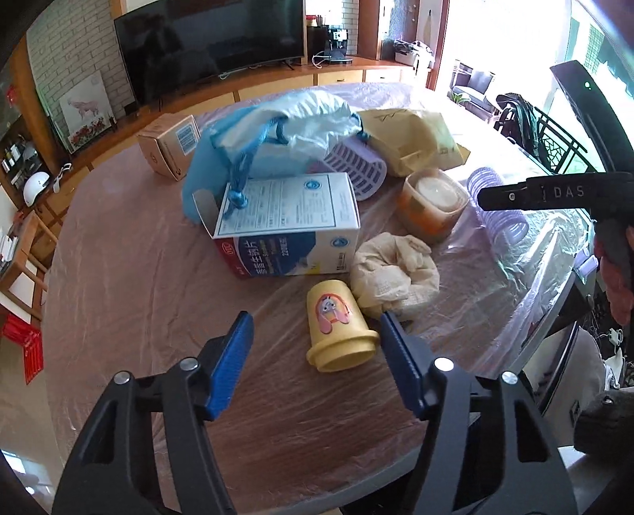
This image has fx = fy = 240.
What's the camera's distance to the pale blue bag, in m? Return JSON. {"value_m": 0.098}
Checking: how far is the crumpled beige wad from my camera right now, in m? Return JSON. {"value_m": 0.122}
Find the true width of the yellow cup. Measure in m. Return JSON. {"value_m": 0.028}
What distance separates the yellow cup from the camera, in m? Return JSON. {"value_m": 0.104}
